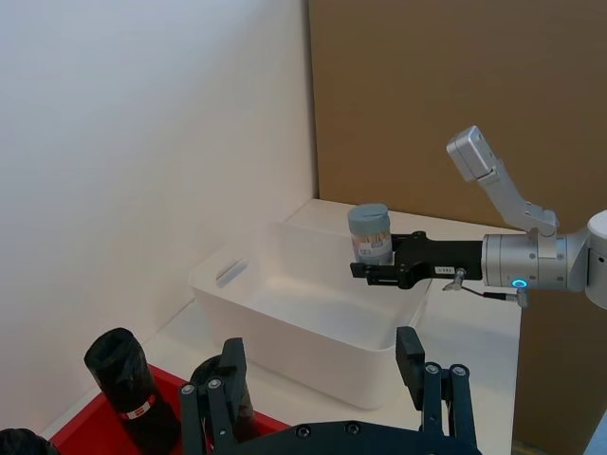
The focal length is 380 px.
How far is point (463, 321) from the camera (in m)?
0.554
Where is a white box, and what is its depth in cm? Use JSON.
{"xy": [279, 288], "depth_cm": 64.5}
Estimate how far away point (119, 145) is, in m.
0.475
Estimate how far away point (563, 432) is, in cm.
92.2
